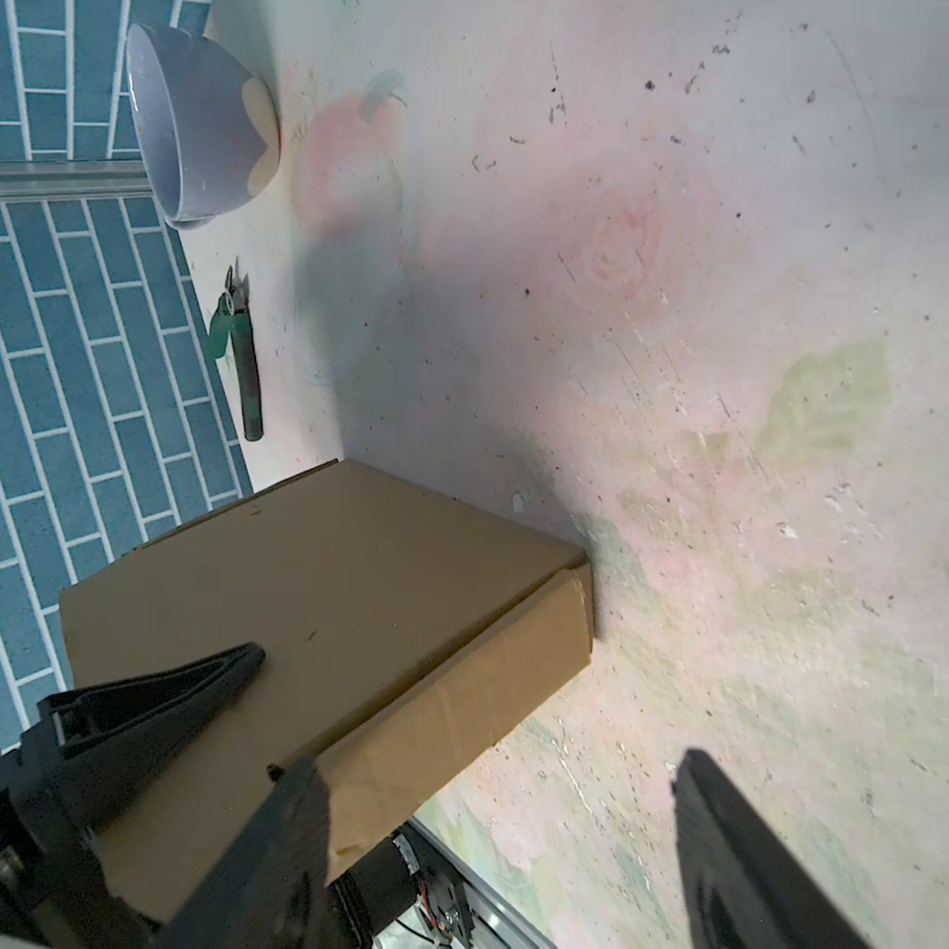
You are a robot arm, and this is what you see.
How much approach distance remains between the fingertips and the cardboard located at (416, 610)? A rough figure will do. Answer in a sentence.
The forward distance from the fingertips along the gripper's axis to the cardboard located at (416, 610) is 15 cm.
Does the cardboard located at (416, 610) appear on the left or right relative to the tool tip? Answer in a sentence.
In the photo, the cardboard located at (416, 610) is found to the left of the gripper.
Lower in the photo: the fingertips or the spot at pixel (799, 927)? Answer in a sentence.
In the photo, the spot at pixel (799, 927) appears lower than the fingertips.
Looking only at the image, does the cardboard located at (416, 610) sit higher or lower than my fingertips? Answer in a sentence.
The cardboard located at (416, 610) is higher in the image.
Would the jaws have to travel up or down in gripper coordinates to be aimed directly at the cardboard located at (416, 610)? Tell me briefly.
Shift down.
